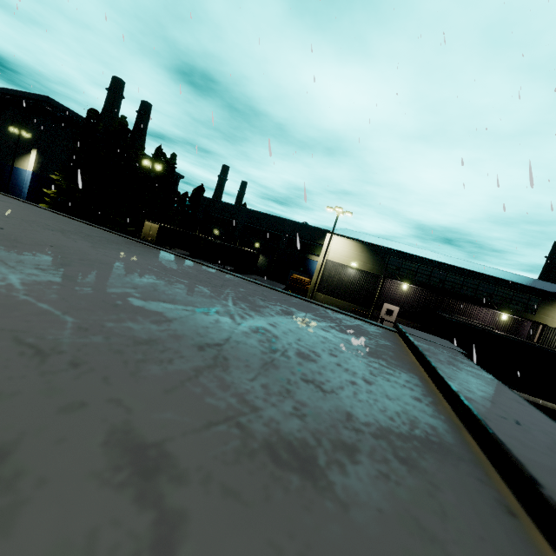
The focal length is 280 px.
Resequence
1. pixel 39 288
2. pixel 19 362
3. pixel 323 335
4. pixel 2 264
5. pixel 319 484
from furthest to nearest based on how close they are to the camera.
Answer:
pixel 323 335, pixel 2 264, pixel 39 288, pixel 19 362, pixel 319 484

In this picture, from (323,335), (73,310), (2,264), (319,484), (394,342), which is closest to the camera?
(319,484)

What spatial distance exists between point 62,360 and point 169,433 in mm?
149

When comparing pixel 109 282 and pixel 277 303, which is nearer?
pixel 109 282

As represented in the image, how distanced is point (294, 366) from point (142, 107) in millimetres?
78619

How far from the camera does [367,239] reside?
98.0ft

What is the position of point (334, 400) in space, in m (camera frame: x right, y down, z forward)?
(0.08, 0.17, 0.38)

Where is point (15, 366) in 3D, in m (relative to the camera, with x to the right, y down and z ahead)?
(-0.24, 0.08, 0.26)

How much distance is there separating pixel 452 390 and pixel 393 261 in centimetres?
2817

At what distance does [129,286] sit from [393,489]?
609 mm

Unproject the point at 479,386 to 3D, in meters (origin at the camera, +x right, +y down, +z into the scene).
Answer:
(0.43, 0.23, 0.60)

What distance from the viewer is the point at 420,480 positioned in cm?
27

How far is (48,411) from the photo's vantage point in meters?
0.22

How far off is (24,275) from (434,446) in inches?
27.4

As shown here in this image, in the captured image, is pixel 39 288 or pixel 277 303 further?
pixel 277 303

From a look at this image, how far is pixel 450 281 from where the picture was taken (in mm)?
25188

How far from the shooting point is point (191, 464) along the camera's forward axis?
0.21 metres

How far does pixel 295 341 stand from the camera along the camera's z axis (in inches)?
23.7

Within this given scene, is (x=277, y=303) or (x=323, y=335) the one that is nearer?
(x=323, y=335)

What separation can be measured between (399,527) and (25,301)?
512mm

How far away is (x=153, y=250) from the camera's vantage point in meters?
1.40

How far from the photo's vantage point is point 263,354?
472mm

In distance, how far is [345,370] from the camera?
52 cm
